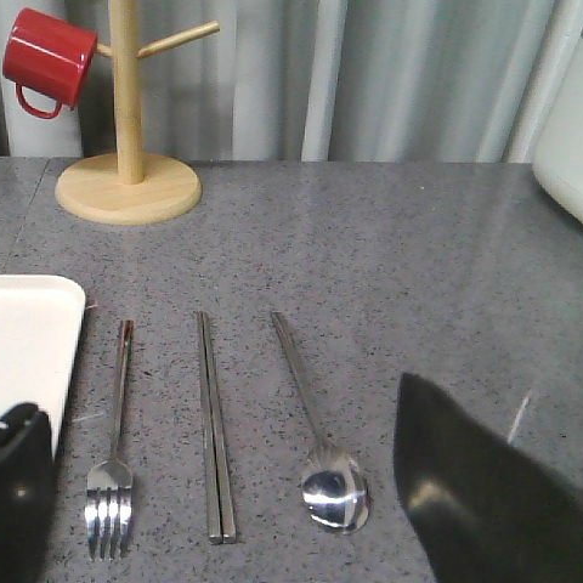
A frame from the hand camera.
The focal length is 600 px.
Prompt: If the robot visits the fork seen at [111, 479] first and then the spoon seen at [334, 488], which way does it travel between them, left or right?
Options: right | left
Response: right

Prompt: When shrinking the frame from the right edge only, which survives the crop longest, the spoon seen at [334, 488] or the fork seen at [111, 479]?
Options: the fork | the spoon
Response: the fork

